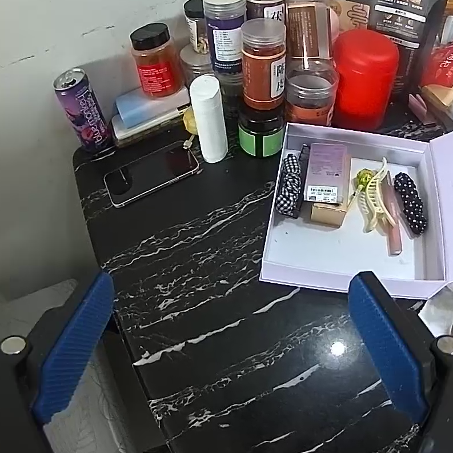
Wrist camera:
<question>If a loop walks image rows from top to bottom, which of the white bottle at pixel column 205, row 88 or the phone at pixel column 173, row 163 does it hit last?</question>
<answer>The phone</answer>
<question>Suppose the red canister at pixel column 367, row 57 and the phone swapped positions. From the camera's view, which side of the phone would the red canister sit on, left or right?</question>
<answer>Left</answer>
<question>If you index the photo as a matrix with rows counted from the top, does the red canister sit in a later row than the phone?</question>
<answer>No</answer>
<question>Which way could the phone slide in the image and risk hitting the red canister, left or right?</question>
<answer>Right</answer>
